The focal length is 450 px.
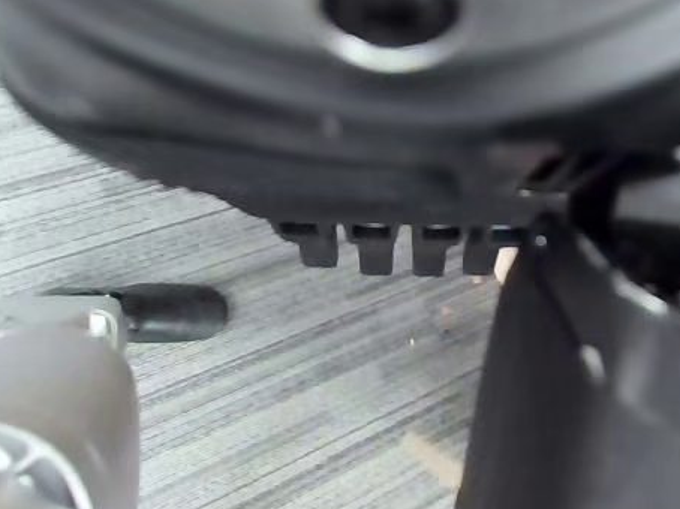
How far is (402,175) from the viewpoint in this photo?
6.1 cm

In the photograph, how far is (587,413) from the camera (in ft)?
0.142

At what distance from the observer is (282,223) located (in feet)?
0.329

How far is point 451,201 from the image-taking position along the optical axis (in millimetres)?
69

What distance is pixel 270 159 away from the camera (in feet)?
0.203

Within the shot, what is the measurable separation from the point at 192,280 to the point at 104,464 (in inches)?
15.37

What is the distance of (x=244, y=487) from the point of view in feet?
1.927

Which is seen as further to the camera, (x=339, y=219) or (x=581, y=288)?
(x=339, y=219)

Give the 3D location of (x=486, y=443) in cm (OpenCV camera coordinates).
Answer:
(2.1, 2.8, 6.1)

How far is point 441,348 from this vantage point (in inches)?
25.90

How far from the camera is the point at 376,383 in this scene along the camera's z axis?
2.079 ft

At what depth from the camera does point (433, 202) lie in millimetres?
72

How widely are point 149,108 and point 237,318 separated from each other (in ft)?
1.899

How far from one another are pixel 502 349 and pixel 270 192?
4.3 cm

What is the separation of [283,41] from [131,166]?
3.1 cm

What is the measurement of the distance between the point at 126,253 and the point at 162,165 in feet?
1.934

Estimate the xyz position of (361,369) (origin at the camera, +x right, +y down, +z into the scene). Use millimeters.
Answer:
(31, 165, 633)

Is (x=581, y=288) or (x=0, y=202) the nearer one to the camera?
(x=581, y=288)

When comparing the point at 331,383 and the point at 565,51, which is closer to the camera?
the point at 565,51

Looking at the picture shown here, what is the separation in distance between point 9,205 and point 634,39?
27.13 inches

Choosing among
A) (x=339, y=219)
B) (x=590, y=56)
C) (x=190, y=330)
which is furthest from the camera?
(x=190, y=330)

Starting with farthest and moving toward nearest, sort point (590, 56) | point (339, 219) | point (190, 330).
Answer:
point (190, 330) > point (339, 219) > point (590, 56)

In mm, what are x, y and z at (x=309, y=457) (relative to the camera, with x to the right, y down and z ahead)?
(-41, 276, 605)
